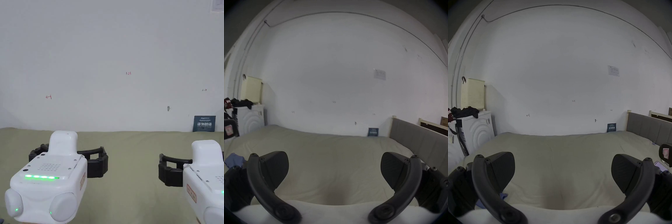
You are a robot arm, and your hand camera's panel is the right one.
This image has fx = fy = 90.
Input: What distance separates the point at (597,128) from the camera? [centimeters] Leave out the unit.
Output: 121.8
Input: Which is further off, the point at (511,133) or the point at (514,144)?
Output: point at (511,133)
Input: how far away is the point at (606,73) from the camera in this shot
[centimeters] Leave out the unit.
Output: 111.7
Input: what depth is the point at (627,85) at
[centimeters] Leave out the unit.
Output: 114.0
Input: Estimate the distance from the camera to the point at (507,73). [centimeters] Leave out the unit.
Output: 109.4
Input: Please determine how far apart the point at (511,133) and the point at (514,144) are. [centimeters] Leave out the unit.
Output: 37.0
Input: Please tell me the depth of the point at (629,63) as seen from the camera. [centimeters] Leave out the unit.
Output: 108.3
